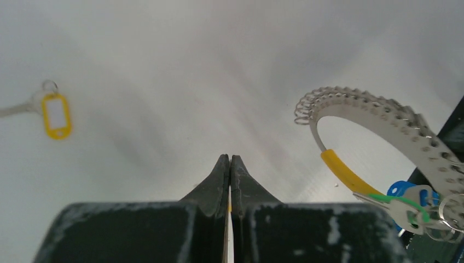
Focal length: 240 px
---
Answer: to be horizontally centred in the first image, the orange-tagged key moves right.
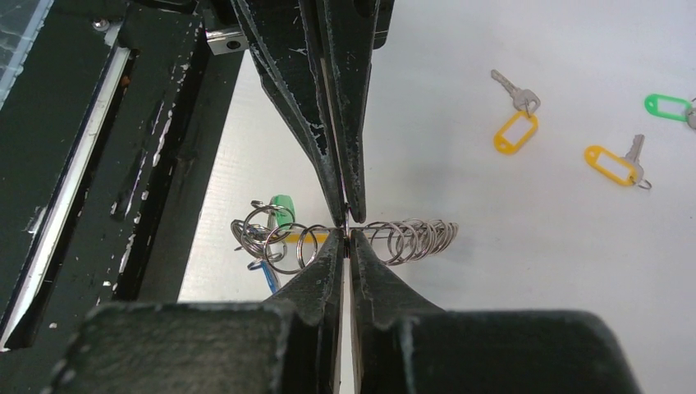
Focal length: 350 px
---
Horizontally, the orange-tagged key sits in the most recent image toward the right.
